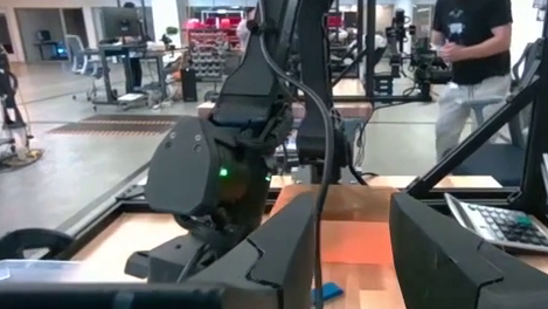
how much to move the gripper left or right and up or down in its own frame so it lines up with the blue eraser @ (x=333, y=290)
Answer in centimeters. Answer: right by 0.1 centimeters, then down by 27.3 centimeters
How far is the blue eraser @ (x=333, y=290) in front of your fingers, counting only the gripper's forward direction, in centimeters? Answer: about 28.3 centimeters
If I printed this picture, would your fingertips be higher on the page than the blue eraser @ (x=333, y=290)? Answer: yes
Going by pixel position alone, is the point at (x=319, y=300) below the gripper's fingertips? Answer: yes
